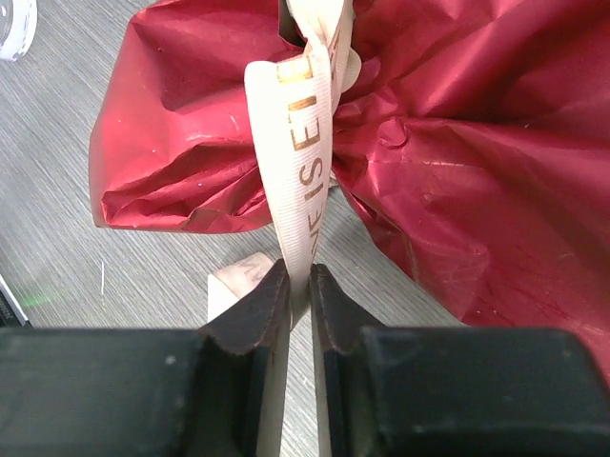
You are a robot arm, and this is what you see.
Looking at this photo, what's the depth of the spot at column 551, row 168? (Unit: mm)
79 mm.

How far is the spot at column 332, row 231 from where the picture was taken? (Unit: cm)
18 cm.

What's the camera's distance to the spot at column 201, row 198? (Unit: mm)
154 mm.

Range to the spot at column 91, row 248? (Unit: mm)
270 mm.

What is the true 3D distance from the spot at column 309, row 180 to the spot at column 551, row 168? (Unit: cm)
6 cm.

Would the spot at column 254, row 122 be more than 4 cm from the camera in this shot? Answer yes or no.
Yes.

